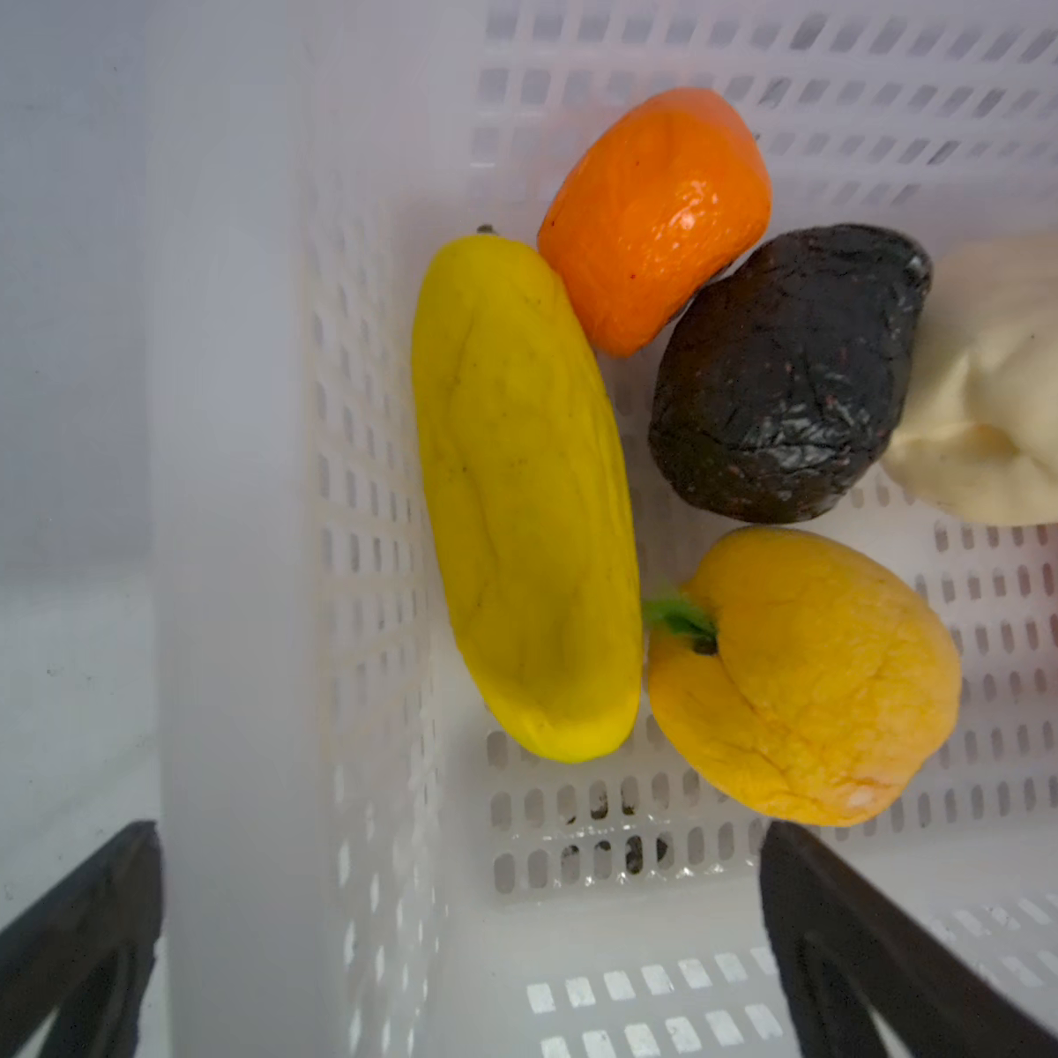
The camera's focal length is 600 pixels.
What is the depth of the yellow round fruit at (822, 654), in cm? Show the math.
Real size ≈ 5.9 cm
Opposite edges: (702, 775), (898, 578)
Apparent size = √((898 - 702)² + (775 - 578)²) = 278 px
Distance = focal length · real size / apparent size = 600 · 5.9 / 278 = 12.7 cm
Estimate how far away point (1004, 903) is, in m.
0.173
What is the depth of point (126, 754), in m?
0.164
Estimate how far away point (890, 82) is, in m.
0.153
